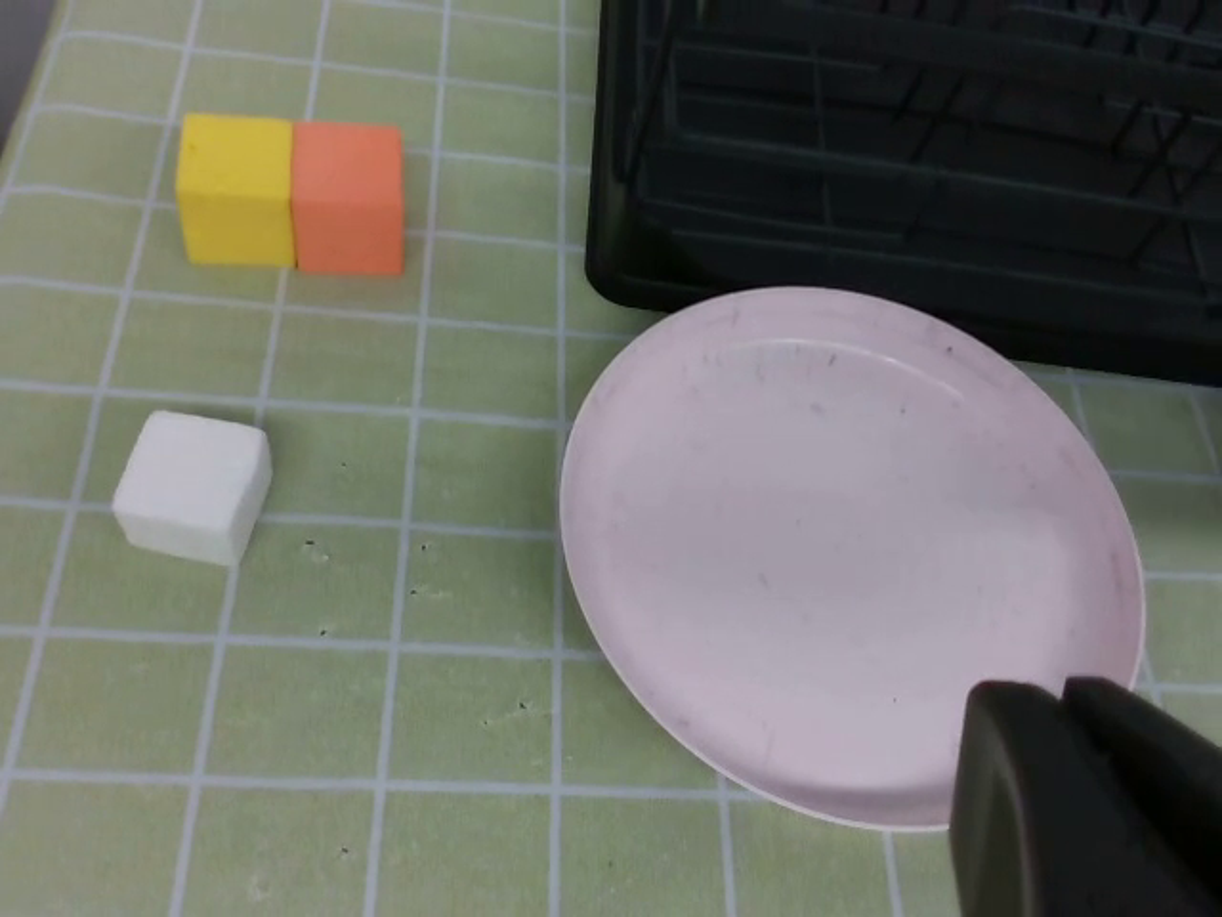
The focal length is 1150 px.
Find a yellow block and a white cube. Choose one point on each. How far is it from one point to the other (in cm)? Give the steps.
Yellow block: pixel (235, 186), depth ≈ 38.2 cm
White cube: pixel (189, 490), depth ≈ 33.3 cm
Offset across the image ≈ 10.0 cm
Depth offset = 38.2 - 33.3 = 4.9 cm
Straight-line distance = √(offset across the image² + depth offset²) = √(10.0² + 4.9²) = 11.1 cm
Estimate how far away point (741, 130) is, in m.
0.46
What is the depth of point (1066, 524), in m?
0.41
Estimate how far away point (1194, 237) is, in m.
0.45
